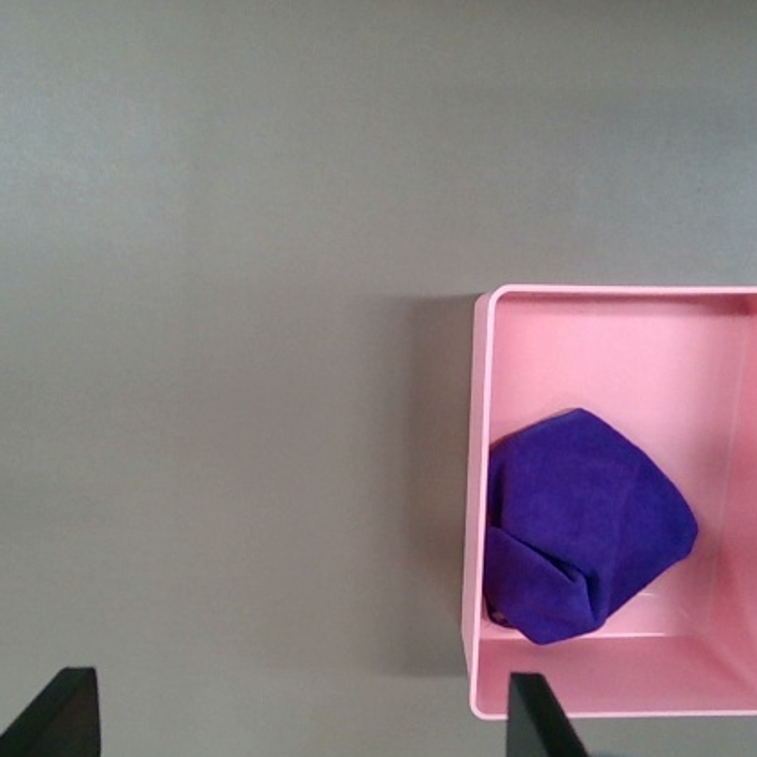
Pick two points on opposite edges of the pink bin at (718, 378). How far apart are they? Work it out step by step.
Actual size ≈ 33.2 cm
Opposite edges: (653, 714), (658, 288)
Apparent size = √((658 − 653)² + (714 − 288)²) = 426 px
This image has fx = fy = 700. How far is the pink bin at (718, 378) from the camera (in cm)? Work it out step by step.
Depth = focal length × actual size ÷ apparent size = 700 × 33.2 ÷ 426 = 54.6 cm
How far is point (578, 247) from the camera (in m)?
0.543
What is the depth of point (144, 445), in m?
0.572
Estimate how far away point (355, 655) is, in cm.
62.3
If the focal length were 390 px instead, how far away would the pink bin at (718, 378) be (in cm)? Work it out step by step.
Depth = focal length × actual size ÷ apparent size = 390 × 33.2 ÷ 426 = 30.4 cm
